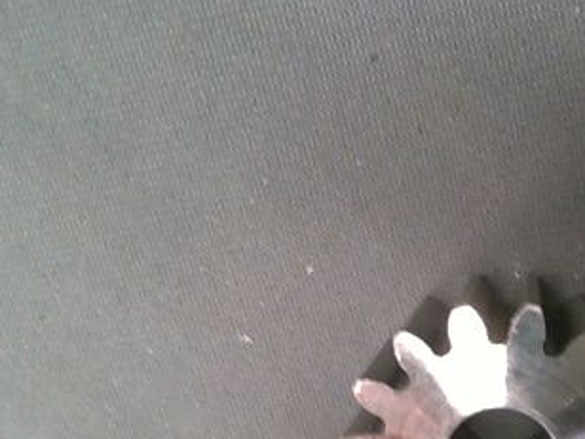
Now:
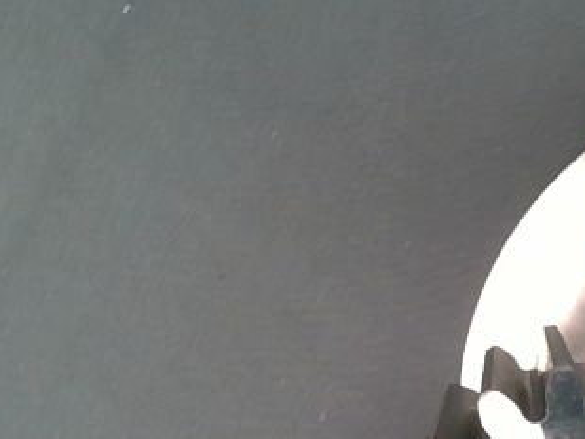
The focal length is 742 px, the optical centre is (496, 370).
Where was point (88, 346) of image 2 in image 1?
out of view
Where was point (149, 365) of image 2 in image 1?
out of view
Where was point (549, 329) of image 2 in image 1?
moved
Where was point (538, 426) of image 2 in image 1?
moved
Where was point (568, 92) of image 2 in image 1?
out of view
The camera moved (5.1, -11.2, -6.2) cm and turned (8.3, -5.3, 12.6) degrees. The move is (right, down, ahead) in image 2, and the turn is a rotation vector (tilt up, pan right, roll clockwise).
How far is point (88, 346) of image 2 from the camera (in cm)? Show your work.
Same point in image 1: out of view, so can't triangulate
Depth by eye ≈ 16.4 cm
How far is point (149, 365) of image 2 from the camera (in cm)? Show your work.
Same point in image 1: out of view, so can't triangulate
Depth by eye ≈ 16.3 cm
